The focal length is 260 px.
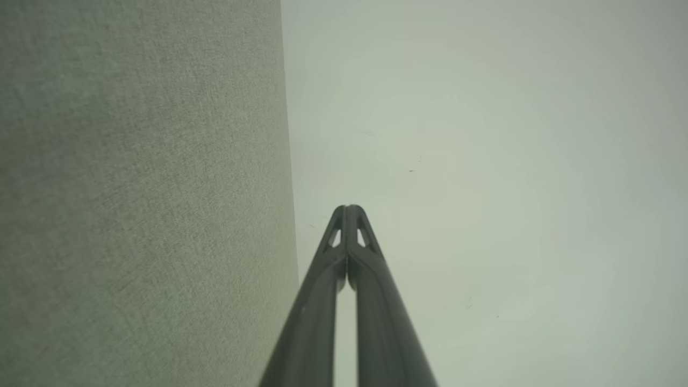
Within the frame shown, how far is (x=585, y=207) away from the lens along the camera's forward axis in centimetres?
56.6

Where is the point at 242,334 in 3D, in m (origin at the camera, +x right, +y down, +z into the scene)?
(-0.099, 0.149, 0.259)

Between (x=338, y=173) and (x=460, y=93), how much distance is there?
30.3cm

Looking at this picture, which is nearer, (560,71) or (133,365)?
(133,365)

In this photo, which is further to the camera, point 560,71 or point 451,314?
point 451,314

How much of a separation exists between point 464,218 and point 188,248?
0.59 m

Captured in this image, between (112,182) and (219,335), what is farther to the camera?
(219,335)

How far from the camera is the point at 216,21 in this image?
0.17 m

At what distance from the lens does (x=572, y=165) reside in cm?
53.9

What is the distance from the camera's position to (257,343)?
0.980 ft

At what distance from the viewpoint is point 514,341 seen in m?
0.72

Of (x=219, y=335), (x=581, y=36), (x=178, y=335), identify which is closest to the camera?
(x=178, y=335)

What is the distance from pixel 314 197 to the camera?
25.05 inches

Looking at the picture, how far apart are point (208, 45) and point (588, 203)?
76.8 centimetres

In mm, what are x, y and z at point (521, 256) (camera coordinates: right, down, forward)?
(443, 172, 626)

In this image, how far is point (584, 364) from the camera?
0.72 metres

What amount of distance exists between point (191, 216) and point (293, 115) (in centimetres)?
42.6

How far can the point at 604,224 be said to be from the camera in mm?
563

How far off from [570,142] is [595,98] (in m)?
0.09

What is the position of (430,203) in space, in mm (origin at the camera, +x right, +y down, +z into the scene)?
(210, 42, 610)

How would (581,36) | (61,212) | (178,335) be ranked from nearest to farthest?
(61,212) < (178,335) < (581,36)

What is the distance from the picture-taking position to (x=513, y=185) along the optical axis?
56.8 centimetres

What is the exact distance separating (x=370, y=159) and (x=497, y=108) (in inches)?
10.85
